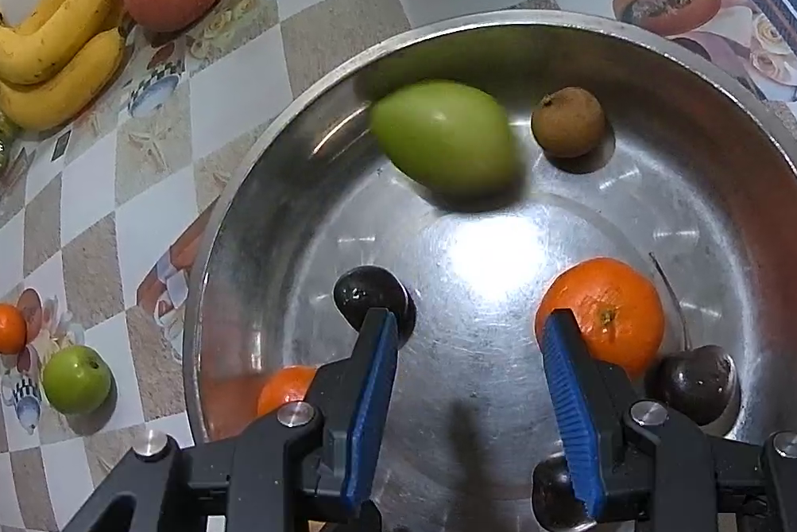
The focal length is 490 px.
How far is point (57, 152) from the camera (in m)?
0.278
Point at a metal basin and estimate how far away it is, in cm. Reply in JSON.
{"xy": [703, 184], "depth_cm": 16.4}
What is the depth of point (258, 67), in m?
0.242
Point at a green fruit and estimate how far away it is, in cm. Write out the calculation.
Pixel: (447, 133)
Edge pixels: (389, 157), (508, 122)
Span in the image = sqrt((508 - 389)^2 + (157 - 122)^2) = 124 px
True span ≈ 4.6 cm
Distance from the camera = focal length * true span / span in the image = 490 * 4.6 / 124 = 18.2 cm
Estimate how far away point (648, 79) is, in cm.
16.4
